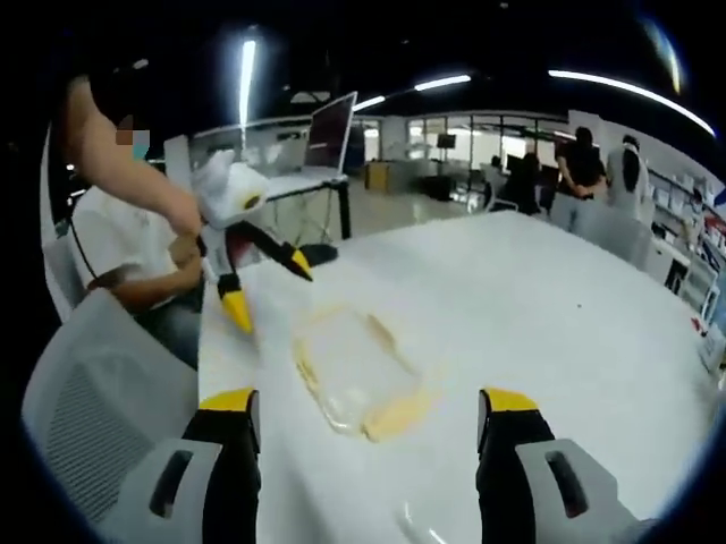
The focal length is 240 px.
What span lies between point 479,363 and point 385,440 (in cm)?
14.5

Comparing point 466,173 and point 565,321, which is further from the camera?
point 466,173

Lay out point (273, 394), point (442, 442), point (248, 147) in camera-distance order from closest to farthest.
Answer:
point (442, 442) < point (273, 394) < point (248, 147)

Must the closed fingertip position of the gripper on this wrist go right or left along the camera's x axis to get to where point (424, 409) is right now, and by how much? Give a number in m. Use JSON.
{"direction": "right", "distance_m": 0.046}

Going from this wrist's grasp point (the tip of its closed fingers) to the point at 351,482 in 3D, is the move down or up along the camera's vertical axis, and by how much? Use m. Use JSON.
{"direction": "down", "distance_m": 0.112}

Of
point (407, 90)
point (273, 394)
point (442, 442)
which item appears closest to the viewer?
point (442, 442)

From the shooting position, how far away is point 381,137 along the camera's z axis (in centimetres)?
501.2

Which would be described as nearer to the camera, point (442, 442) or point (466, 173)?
point (442, 442)

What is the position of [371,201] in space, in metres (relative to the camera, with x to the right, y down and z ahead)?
(0.096, -1.519, 4.504)

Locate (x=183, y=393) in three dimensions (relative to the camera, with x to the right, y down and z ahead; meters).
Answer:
(-0.217, 0.136, 0.199)

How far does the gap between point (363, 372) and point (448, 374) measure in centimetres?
9.6

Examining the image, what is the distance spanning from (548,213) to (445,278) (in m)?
2.215

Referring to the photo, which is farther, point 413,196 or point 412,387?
point 413,196

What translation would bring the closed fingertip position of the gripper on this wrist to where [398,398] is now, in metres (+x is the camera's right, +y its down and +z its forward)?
(0.021, 0.066, 0.094)

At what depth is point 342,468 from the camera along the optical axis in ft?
0.513

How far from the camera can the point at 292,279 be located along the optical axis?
1.432 feet

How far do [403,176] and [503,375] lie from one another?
524.5cm

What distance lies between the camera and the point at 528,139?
142.79 inches

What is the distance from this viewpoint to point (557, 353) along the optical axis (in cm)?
24.5

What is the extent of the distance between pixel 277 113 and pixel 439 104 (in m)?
3.721

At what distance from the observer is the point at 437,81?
3.471 metres

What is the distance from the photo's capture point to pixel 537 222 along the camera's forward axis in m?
0.831

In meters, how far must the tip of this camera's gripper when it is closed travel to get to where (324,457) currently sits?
0.118

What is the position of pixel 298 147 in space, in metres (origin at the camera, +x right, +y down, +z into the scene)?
(-1.592, -3.097, 4.900)

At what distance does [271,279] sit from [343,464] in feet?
1.176

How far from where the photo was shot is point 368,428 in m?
0.191

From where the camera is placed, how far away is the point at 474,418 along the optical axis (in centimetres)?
19.1
